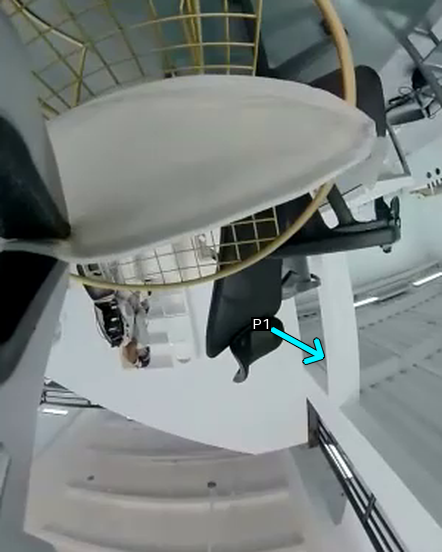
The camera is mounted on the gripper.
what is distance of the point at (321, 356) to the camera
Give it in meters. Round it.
3.3 meters from the camera.
